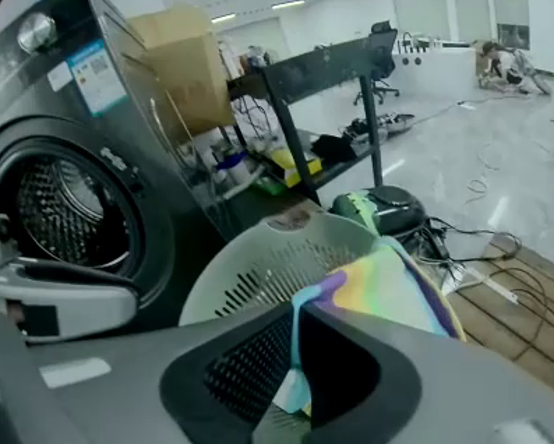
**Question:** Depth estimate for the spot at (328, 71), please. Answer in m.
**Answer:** approximately 0.613 metres

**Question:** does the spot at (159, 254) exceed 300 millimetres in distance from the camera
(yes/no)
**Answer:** yes

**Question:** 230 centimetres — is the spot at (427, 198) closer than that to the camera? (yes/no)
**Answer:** yes

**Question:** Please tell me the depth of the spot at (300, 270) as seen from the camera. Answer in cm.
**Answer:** approximately 44.2 centimetres

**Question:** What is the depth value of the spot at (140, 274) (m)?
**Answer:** approximately 0.450 metres

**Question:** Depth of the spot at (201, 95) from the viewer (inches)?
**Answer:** approximately 32.2 inches

